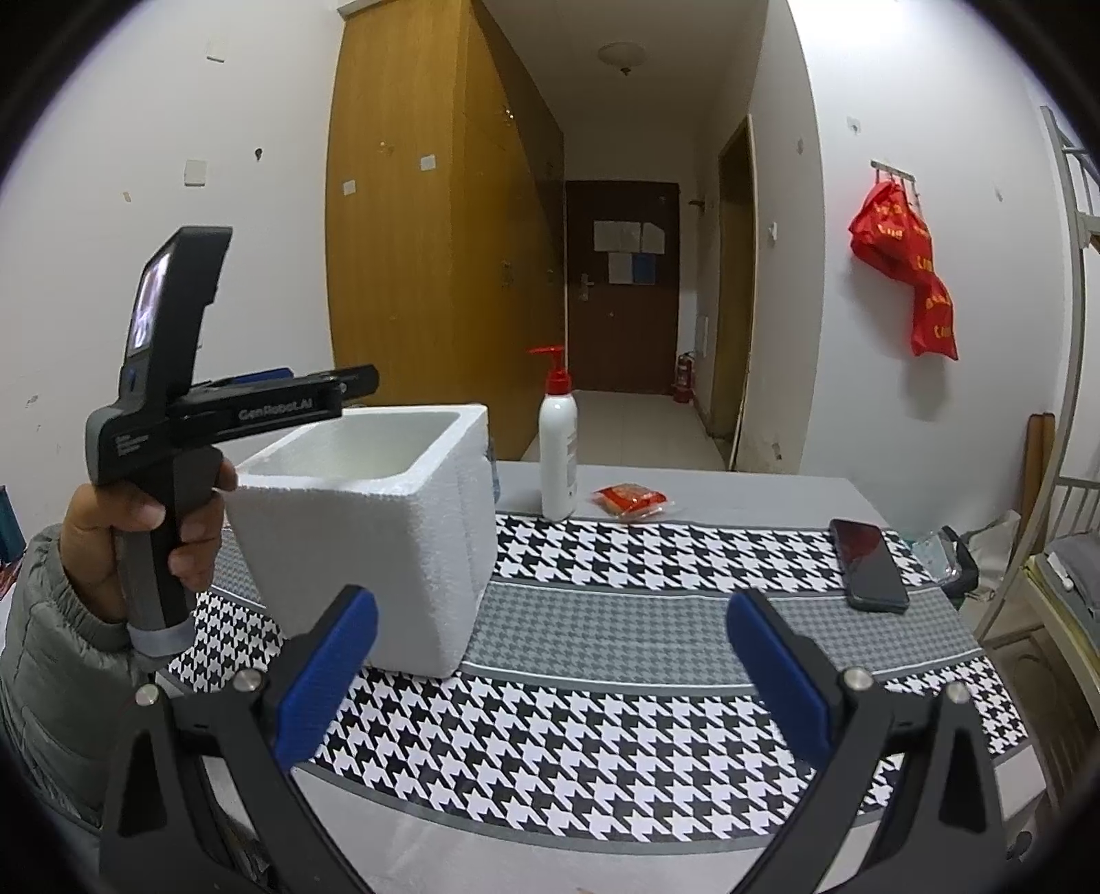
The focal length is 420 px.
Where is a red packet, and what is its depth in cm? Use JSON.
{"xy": [630, 499], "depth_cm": 50.3}
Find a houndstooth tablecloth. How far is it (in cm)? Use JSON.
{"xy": [619, 723], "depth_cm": 25.2}
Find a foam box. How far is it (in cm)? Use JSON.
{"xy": [413, 544], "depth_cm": 23.2}
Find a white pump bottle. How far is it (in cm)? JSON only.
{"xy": [557, 448], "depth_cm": 46.4}
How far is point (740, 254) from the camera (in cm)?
231.3
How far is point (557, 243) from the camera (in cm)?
320.2
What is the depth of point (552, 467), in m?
0.47
